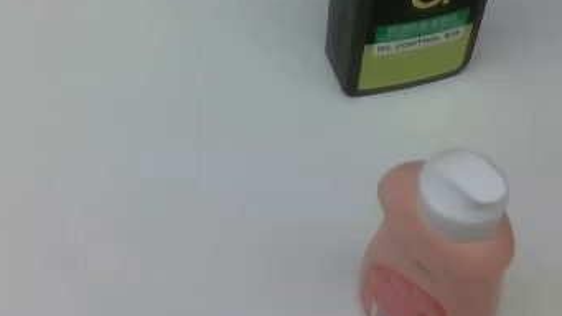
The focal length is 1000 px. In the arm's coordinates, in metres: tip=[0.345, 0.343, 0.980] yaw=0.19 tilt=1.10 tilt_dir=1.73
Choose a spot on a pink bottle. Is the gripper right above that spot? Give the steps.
Pink bottle: pixel (439, 285)
Going straight down, the gripper lands: below the picture
Offset right in the picture ≈ 0.082 m
Offset up in the picture ≈ 0.122 m
Picture right, in the arm's axes = (cos(yaw), sin(yaw)) = (cos(0.19), sin(0.19)) = (0.982, 0.189)
Picture up, in the arm's axes = (-sin(yaw), cos(yaw)) = (-0.189, 0.982)
Move = offset right × picture right + offset up × picture up = 0.082 × (0.982, 0.189) + 0.122 × (-0.189, 0.982) = (0.057, 0.135) m
Goal = tip + move = (0.345, 0.343) + (0.057, 0.135) = (0.402, 0.478) m
Distance to move = √(0.057² + 0.135²) = 0.147 m
Lined up (within 0.02 m)? 0.147 ≥ 0.02, so no
